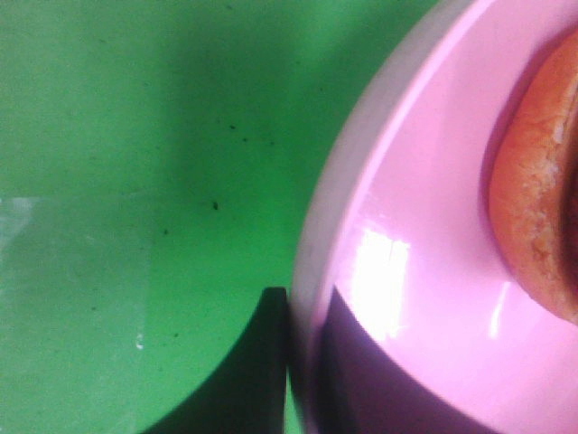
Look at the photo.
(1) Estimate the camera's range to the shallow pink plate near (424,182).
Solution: 13.4 cm.
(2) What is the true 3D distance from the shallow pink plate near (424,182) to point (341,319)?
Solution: Looks like 5.7 cm.
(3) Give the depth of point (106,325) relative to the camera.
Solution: Estimated at 17.3 cm.
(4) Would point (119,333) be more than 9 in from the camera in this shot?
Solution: Nope
